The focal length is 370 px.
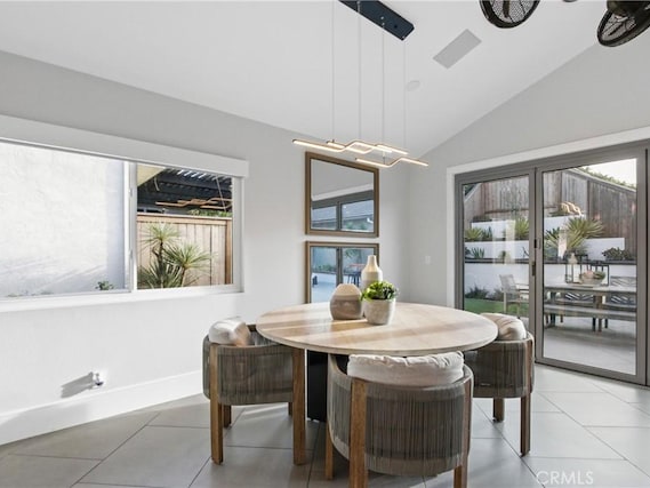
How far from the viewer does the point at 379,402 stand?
146 cm

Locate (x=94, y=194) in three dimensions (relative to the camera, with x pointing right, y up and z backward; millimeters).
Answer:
(-1698, 362, -2726)

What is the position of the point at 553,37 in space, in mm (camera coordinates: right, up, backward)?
(1970, 1783, -3162)

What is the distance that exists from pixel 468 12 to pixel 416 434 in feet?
9.58

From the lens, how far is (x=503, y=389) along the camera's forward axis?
2.04 metres

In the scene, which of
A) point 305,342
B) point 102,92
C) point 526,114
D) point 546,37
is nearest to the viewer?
point 305,342

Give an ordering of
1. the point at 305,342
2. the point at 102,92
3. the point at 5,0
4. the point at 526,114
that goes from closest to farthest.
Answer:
the point at 305,342 < the point at 5,0 < the point at 102,92 < the point at 526,114

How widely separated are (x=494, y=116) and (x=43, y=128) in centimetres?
409

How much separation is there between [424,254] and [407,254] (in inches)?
10.2

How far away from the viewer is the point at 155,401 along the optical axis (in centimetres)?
285

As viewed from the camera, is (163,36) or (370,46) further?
(370,46)

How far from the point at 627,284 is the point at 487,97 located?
2.21 meters

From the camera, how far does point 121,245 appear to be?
2.85m

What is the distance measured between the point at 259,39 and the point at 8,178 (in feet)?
6.25

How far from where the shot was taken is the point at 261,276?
3519mm

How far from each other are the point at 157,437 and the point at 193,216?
171cm

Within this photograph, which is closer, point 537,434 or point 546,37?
point 537,434

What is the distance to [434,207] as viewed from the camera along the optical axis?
4.68m

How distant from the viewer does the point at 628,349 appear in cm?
329

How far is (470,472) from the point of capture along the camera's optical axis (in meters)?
1.94

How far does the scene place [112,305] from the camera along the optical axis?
269 centimetres

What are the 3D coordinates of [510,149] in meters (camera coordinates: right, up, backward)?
(1.98, 1.01, -3.92)

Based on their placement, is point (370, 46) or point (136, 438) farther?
point (370, 46)
